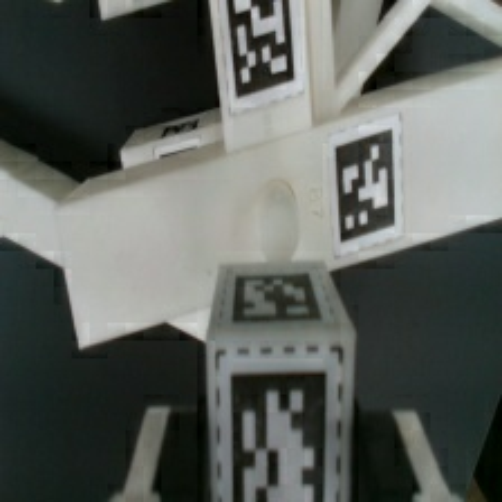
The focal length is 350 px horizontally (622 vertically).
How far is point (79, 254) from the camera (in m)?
0.12
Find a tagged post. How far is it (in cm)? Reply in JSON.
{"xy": [281, 359], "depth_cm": 7.2}
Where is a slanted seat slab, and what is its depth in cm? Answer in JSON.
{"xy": [157, 236], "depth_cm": 12.5}
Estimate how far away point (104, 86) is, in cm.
21.3
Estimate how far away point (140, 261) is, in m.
0.12
